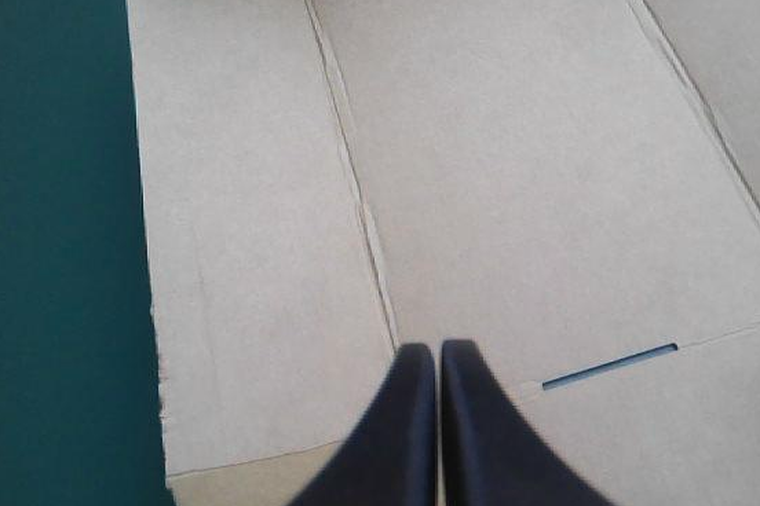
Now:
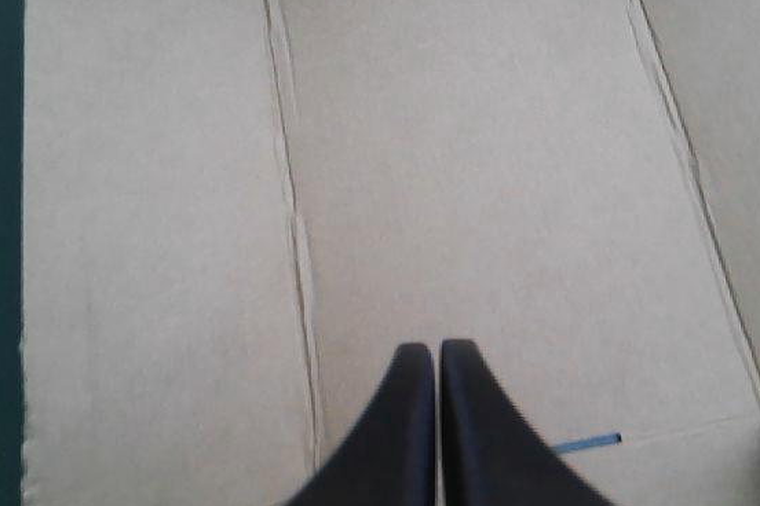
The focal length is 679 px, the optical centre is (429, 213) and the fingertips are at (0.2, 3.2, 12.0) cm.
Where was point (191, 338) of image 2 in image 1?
[286, 302]
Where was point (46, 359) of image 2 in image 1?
[171, 319]
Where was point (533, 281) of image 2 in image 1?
[576, 227]
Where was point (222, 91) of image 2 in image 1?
[291, 115]
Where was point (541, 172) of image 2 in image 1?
[571, 139]
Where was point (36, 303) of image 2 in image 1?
[160, 278]
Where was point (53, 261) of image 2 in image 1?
[170, 247]
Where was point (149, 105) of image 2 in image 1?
[234, 129]
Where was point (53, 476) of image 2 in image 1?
[184, 408]
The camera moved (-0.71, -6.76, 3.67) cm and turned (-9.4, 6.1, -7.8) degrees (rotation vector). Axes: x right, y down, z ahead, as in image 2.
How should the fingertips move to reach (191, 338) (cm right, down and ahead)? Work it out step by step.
Match in image 1: (286, 302)
Lens distortion: small
With the camera's turn undone = (286, 302) rotated by (9.4, -6.1, 7.8) degrees = (206, 166)
Parallax in y = 166 - 338 = -172 px
Pixels from centre = 166 - 213 = -47 px
Depth = (focal length × move down - pixels from centre × move ahead) / parallax = (679 × (-6.76) - (-47) × 3.67) / (-172) = (-4590.04 - (-172.49)) / (-172) = -4417.55 / (-172) = 25.7 cm
Right of the camera = (x - centre x) × depth / focal length = (191 - 429) × 25.7 / 679 = -9.0 cm
Down from the camera = (y - centre y) × depth / focal length = (338 - 213) × 25.7 / 679 = 4.7 cm
Offset = (right, down, depth) - fingertips = (-9.0, 4.7, 25.7) - (0.2, 3.2, 12.0) = (-9.2, 1.5, 13.7) cm
Between the fingers? no
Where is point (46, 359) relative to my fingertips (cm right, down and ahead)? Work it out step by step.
Match in image 1: (171, 319)
Lens distortion: small
With the camera's turn undone = (171, 319) rotated by (9.4, -6.1, 7.8) degrees = (82, 167)
Parallax in y = 167 - 359 = -192 px
Pixels from centre = 167 - 213 = -46 px
Depth = (focal length × move down - pixels from centre × move ahead) / parallax = (679 × (-6.76) - (-46) × 3.67) / (-192) = (-4590.04 - (-168.82)) / (-192) = -4421.22 / (-192) = 23.0 cm
Right of the camera ≈ -12.8 cm
Down from the camera ≈ 4.9 cm
Offset = (right, down, depth) - fingertips = (-12.8, 4.9, 23.0) - (0.2, 3.2, 12.0) = (-13.0, 1.7, 11.0) cm
Between the fingers? no
